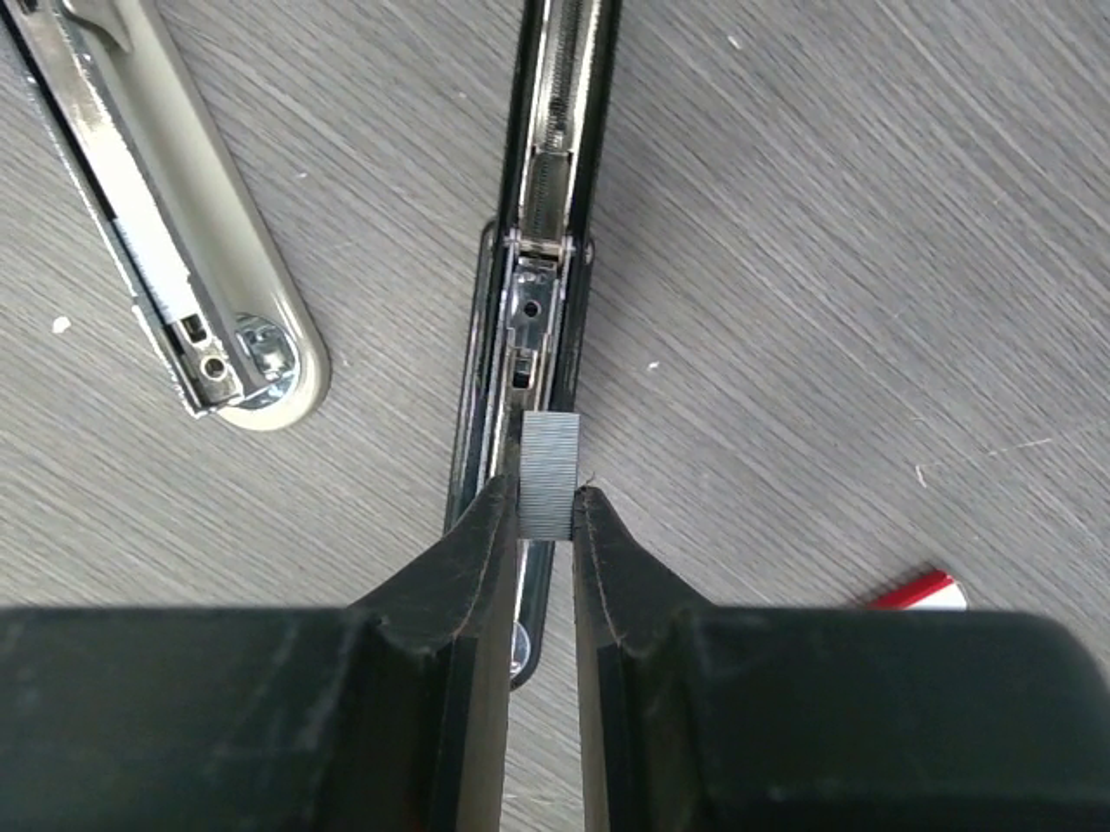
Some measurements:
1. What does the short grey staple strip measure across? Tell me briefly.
That'd be about 0.013m.
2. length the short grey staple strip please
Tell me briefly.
0.028m.
